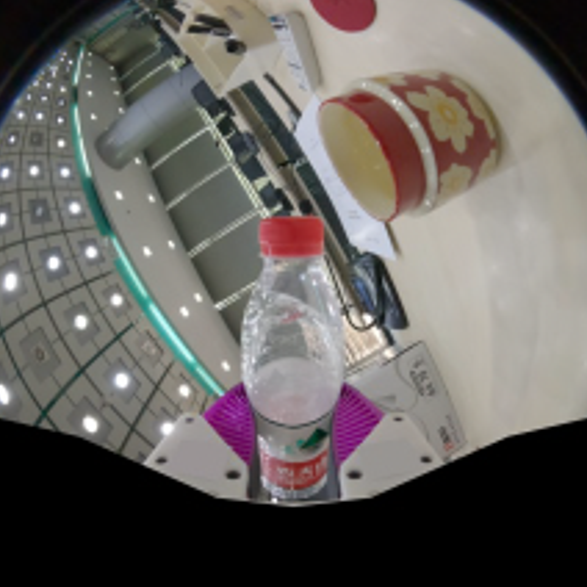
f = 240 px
<question>Does the gap between the lens and pixel column 225, row 120 exceed 210 centimeters? Return a boolean.</question>
<answer>True</answer>
<question>please estimate depth for pixel column 297, row 164
(in cm) Digits only.</question>
<answer>149</answer>
<question>From the camera's point of view, is pixel column 114, row 366 or pixel column 250, row 200 farther away?</question>
<answer>pixel column 250, row 200</answer>
<question>Looking at this photo, is pixel column 491, row 236 or pixel column 167, row 220 farther from where the picture was taken?</question>
<answer>pixel column 167, row 220</answer>
